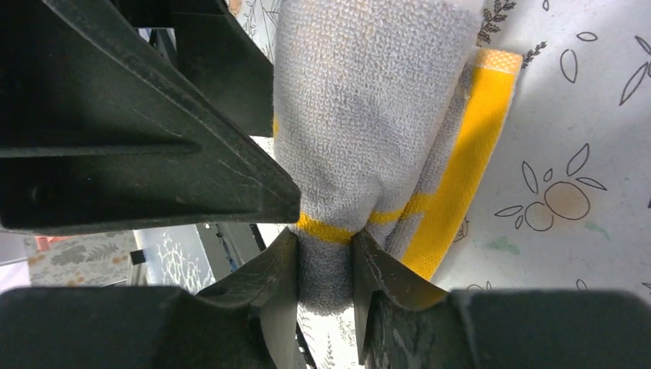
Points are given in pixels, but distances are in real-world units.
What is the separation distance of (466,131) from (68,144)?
0.399 feet

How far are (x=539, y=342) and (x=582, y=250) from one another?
95 millimetres

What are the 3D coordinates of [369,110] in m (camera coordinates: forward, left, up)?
(0.102, -0.013, 0.024)

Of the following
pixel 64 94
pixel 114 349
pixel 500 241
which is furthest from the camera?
pixel 500 241

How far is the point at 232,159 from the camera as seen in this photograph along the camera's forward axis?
0.309 ft

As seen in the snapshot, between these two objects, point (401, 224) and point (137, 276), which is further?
point (137, 276)

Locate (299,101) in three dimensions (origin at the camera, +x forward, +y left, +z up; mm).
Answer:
(105, 9, 27)

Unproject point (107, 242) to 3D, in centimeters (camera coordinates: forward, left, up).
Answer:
(191.8, 128.3, -31.3)

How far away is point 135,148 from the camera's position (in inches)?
3.50

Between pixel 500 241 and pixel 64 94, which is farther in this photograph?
pixel 500 241

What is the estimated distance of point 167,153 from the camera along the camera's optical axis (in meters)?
0.093

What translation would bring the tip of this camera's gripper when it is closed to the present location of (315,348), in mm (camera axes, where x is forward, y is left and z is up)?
(83, 8, -95)

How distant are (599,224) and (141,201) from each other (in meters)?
0.138

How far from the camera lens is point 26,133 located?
0.277 feet

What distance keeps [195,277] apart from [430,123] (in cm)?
40.0

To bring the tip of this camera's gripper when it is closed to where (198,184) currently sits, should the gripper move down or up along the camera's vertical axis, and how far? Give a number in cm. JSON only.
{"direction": "up", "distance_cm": 1.8}

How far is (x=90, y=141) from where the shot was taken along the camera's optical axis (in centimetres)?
8.7

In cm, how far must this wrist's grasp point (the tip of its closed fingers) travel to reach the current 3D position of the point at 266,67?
8.6

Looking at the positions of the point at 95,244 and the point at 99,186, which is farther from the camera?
the point at 95,244

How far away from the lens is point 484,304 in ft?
0.107

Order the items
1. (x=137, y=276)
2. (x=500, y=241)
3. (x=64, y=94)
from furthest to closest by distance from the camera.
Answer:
(x=137, y=276)
(x=500, y=241)
(x=64, y=94)

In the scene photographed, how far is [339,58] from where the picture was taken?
0.317 feet

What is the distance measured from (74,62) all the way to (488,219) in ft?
0.452

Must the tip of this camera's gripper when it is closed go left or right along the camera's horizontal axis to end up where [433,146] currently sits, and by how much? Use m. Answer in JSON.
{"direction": "right", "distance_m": 0.040}

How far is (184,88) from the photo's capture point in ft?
0.281

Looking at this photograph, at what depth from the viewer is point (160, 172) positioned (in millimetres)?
96

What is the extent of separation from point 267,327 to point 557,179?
9.9 centimetres
